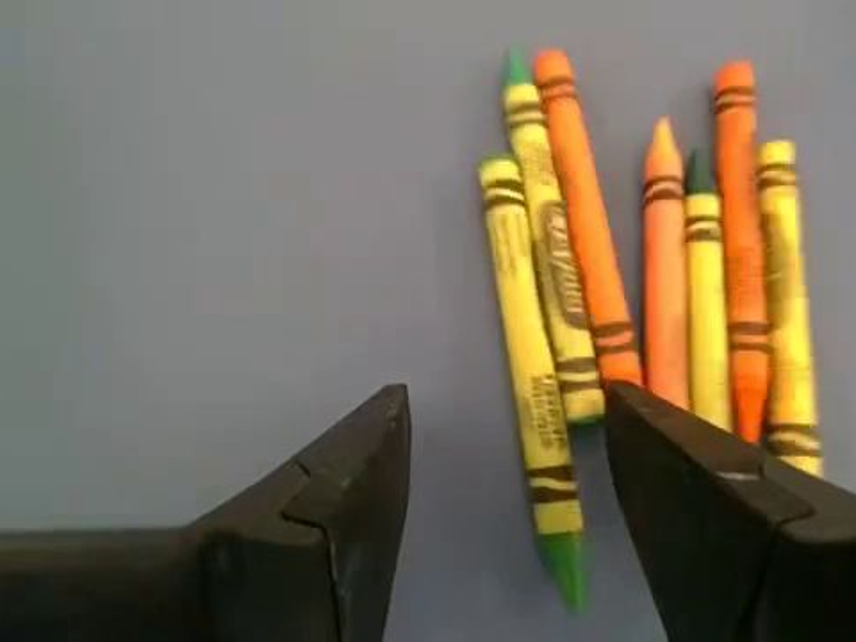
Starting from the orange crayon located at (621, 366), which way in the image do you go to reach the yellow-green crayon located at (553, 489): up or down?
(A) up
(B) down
(B)
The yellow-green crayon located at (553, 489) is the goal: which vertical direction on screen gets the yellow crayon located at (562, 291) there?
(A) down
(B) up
(A)
